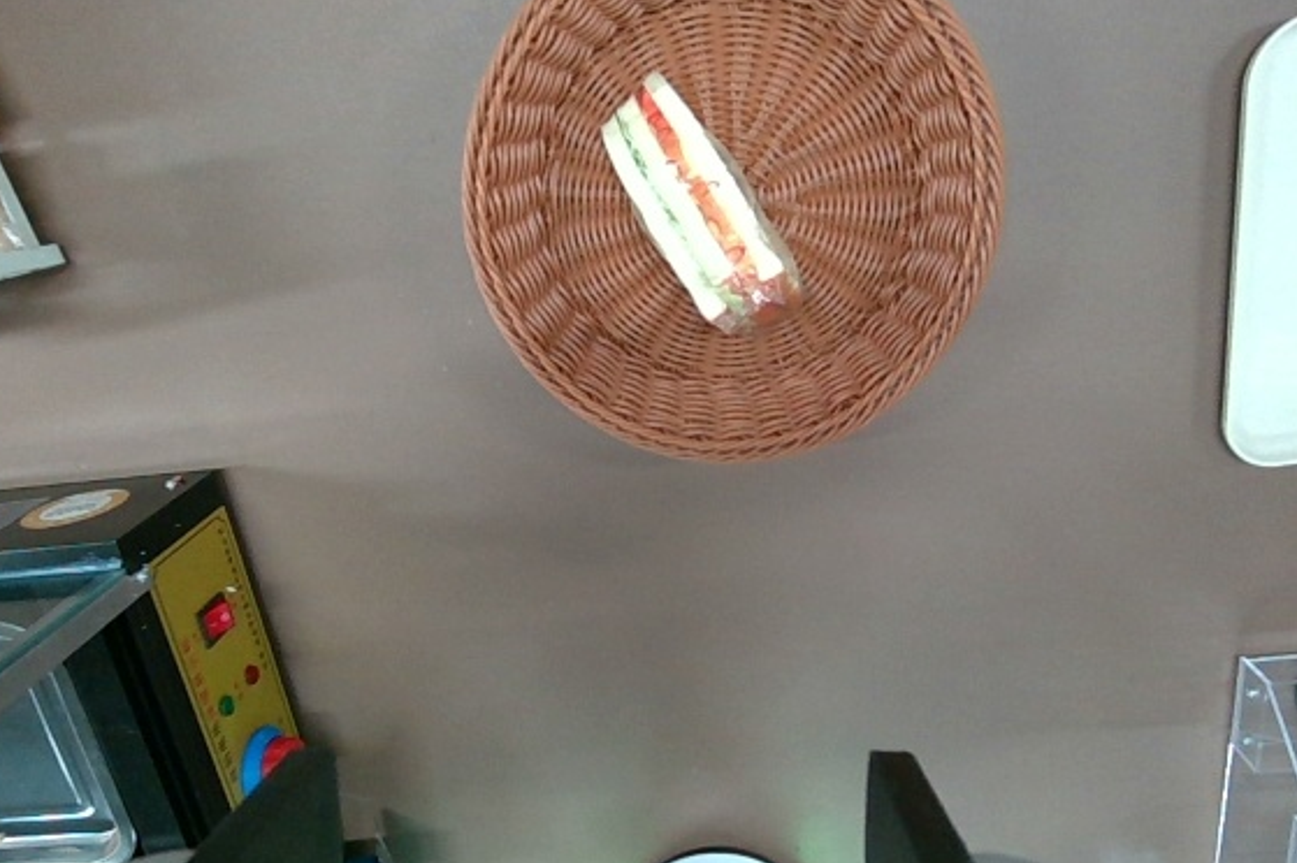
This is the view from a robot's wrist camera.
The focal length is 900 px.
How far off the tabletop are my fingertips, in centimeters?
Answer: 43.3 cm
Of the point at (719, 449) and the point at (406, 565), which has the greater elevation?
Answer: the point at (719, 449)
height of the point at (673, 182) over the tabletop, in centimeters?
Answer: 8.5 cm
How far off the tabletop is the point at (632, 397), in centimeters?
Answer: 3.6 cm
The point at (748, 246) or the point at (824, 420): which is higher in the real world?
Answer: the point at (748, 246)
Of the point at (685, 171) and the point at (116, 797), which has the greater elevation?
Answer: the point at (116, 797)
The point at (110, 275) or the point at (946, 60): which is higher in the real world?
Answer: the point at (946, 60)
